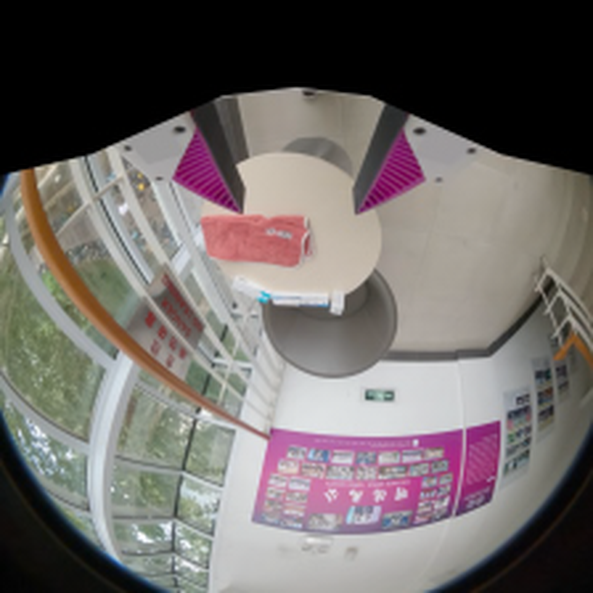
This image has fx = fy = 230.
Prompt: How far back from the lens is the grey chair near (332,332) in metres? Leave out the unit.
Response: 1.50

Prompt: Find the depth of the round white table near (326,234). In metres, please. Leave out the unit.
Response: 0.69

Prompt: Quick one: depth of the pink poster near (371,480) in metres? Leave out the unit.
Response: 1.63

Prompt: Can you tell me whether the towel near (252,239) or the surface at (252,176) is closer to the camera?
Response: surface at (252,176)

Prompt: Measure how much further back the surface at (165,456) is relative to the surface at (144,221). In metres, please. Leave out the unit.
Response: 1.11

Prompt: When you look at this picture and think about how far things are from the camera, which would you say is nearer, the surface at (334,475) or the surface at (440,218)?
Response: surface at (440,218)

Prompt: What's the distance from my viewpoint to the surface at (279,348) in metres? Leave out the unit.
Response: 1.45

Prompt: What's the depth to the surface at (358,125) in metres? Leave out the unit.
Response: 1.01

